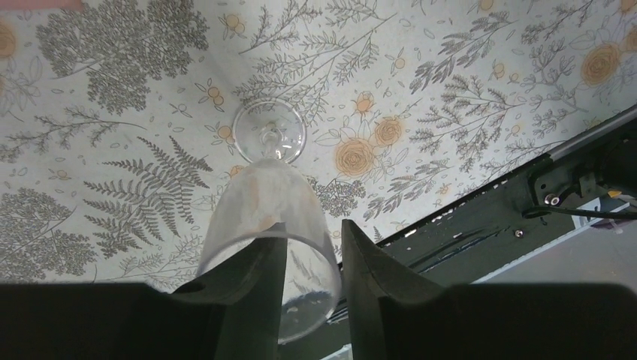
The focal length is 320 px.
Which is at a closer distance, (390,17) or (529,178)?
(390,17)

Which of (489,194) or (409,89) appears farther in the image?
(489,194)

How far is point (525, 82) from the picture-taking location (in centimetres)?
31.5

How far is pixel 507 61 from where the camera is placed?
0.304m

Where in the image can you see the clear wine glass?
(263, 202)

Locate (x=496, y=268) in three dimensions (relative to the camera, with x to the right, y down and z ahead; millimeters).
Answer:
(224, 109, 409)

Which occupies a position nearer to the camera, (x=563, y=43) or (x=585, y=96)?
(x=563, y=43)

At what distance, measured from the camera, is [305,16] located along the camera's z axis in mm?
267

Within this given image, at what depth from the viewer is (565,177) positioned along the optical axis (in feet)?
1.171

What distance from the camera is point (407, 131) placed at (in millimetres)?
321

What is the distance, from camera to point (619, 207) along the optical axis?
40.0cm

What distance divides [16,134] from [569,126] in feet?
1.750

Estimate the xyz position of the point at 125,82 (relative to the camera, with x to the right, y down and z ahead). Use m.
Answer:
(-0.166, -0.085, 0.271)

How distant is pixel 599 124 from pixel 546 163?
68 mm

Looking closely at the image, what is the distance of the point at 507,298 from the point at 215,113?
0.292m

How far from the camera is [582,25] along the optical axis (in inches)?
11.75

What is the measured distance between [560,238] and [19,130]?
589mm

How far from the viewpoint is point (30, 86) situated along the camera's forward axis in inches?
10.39
